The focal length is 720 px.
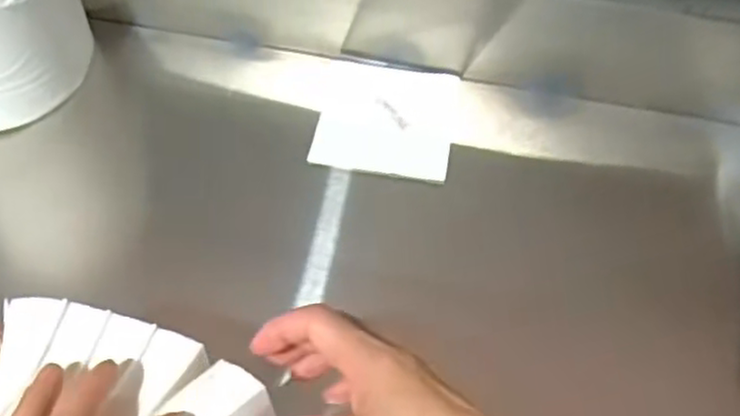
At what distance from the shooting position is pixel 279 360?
0.405m

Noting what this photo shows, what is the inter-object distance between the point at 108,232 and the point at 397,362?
42.0 centimetres

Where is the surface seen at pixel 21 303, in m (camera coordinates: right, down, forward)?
(-0.186, 0.051, 0.385)

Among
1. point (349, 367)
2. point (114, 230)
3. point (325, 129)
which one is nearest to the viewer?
point (349, 367)

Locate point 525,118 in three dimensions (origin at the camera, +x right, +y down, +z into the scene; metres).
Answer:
(0.135, -0.078, 0.632)

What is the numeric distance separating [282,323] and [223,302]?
33.6 centimetres

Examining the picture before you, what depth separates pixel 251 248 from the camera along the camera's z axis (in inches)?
27.36

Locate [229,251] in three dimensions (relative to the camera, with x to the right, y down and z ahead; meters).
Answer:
(-0.135, 0.042, 0.695)

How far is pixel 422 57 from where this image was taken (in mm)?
646

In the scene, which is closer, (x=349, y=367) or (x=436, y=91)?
(x=349, y=367)

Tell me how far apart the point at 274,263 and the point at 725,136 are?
415 millimetres

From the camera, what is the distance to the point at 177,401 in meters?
0.354

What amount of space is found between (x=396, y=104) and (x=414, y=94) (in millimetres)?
18

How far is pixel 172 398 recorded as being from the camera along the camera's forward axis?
0.355 metres

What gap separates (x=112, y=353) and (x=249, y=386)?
0.073 m

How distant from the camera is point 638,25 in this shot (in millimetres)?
616

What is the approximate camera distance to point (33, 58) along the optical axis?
1.934 ft

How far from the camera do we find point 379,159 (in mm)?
590

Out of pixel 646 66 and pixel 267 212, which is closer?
pixel 646 66

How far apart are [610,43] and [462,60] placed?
0.421 feet

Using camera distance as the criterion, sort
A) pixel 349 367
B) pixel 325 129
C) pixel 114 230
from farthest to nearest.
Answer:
pixel 114 230
pixel 325 129
pixel 349 367

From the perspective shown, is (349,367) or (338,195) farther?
(338,195)

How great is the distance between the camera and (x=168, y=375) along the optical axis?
1.190 ft
